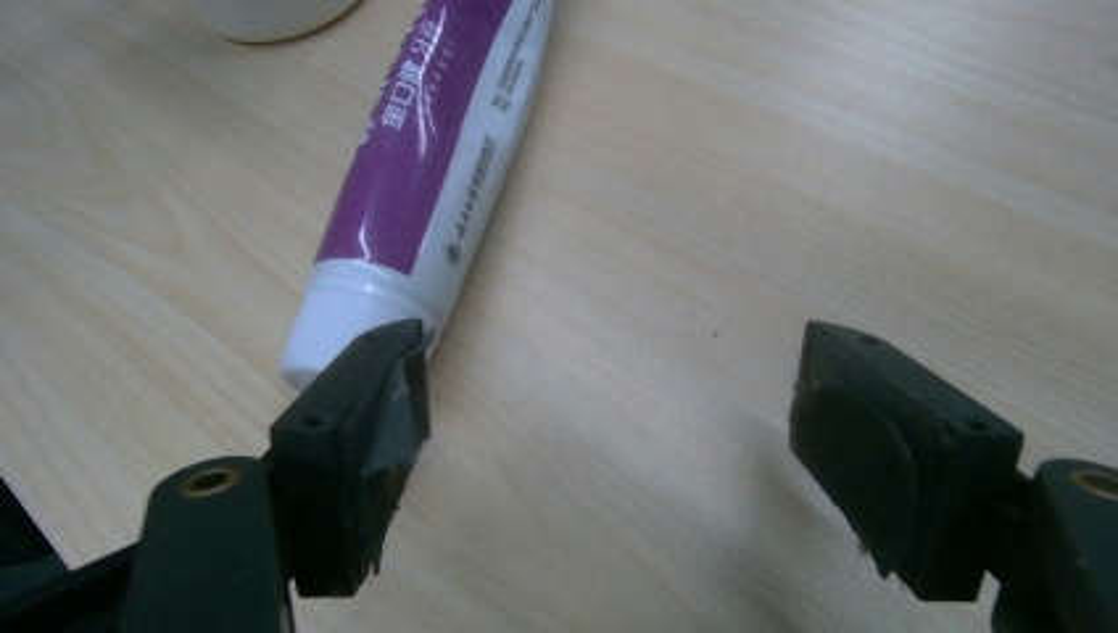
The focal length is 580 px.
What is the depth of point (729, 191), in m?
0.148
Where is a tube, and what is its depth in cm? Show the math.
Position in the image: (433, 159)
Endpoints: (353, 166), (485, 218)
Size in the image = sqrt((485 - 353)^2 + (218 - 166)^2) = 142 px
True size: about 3.1 cm
Distance from the camera = focal length * true size / size in the image = 580 * 3.1 / 142 = 12.7 cm
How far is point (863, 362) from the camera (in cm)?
7.7
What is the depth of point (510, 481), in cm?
11.9
